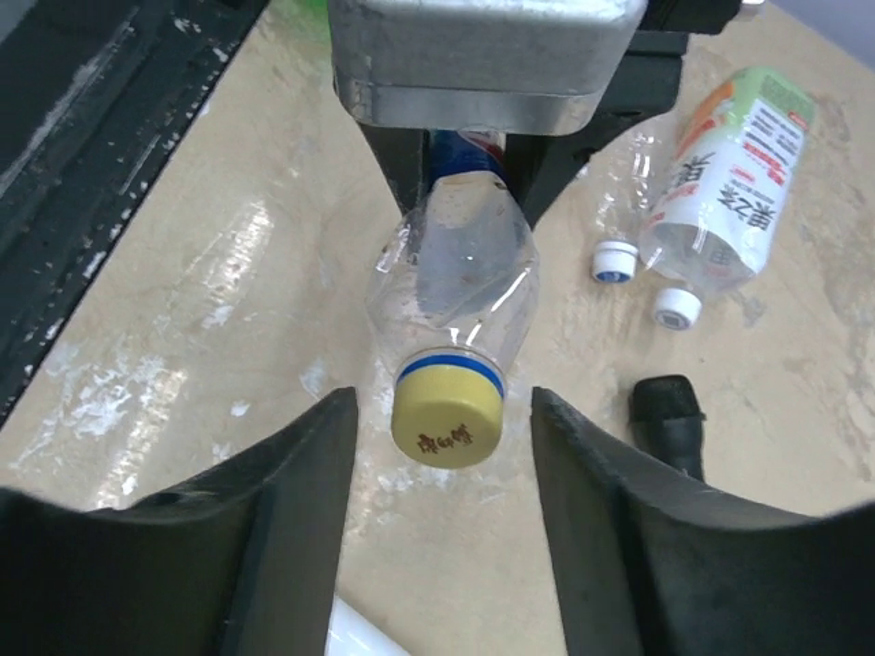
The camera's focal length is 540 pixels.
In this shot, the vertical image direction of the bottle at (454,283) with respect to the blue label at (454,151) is down.
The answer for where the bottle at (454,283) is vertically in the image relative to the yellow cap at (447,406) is up.
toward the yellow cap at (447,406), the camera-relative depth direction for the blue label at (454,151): closer
